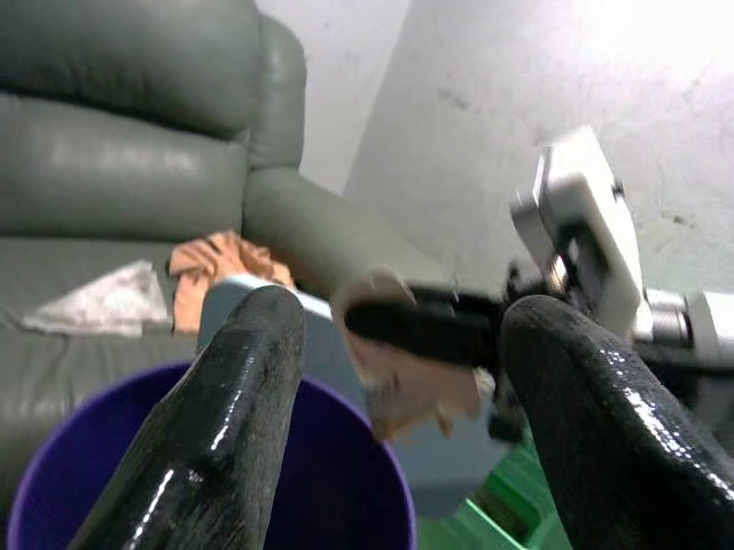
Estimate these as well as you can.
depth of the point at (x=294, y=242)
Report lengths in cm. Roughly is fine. About 95 cm.
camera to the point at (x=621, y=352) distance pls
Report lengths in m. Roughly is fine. About 0.07 m.
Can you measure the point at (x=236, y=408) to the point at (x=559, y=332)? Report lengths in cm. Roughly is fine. About 5 cm.
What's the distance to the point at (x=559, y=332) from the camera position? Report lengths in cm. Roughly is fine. About 8 cm.
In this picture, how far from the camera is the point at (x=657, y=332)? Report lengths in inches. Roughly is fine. About 7 in.
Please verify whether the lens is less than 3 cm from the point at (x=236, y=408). No.
